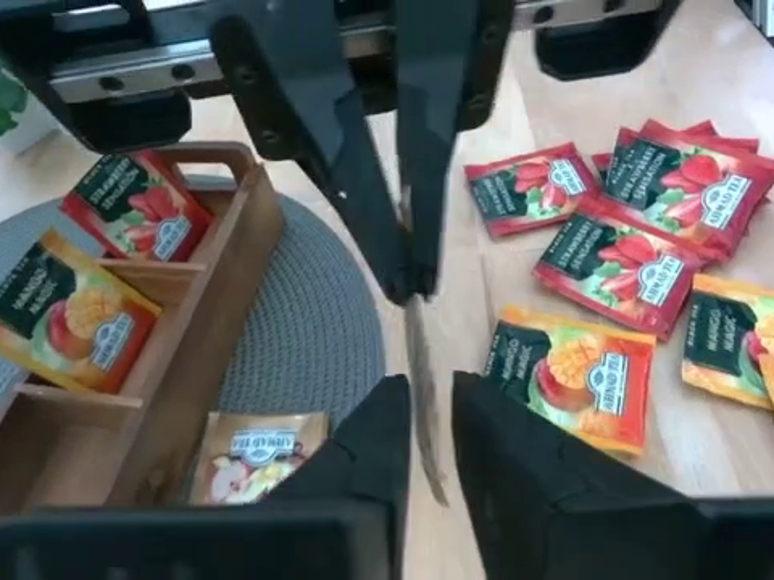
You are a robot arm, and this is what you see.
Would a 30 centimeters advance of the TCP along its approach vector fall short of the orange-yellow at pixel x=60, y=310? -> no
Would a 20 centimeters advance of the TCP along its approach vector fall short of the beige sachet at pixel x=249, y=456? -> no
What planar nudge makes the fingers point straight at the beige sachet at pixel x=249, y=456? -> 7.2 centimeters left and 10.3 centimeters down
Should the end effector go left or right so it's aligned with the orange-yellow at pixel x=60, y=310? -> left
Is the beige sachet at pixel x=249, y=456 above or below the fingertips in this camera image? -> below
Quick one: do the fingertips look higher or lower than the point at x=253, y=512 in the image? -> higher
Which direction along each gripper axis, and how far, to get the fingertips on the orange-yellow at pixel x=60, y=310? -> 17.3 centimeters left, 4.2 centimeters down and 15.0 centimeters forward
